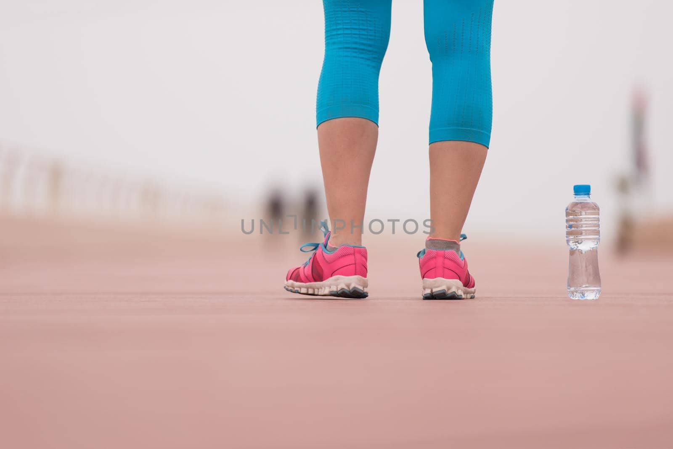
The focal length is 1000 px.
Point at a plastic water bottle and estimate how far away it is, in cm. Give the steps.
Location: (583, 244)
Opposite edges: (581, 184), (584, 298)
Size in the image = √((584 - 581)² + (298 - 184)²) = 114 px
Real size ≈ 23.7 cm
Depth = focal length × real size / size in the image = 1000 × 23.7 / 114 = 207.9 cm
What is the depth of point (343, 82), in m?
1.85
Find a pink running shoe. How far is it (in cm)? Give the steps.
Location: (330, 271)
Opposite edges: (287, 274), (366, 268)
Size in the image = √((366 - 287)² + (274 - 268)²) = 79 px
Real size ≈ 14.3 cm
Depth = focal length × real size / size in the image = 1000 × 14.3 / 79 = 181.0 cm
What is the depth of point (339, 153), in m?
1.82
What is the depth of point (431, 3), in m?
1.88
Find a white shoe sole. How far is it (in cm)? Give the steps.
Location: (332, 287)
Opposite edges: (284, 288), (369, 286)
Size in the image = √((369 - 284)² + (288 - 286)²) = 85 px
Real size ≈ 15.1 cm
Depth = focal length × real size / size in the image = 1000 × 15.1 / 85 = 177.6 cm
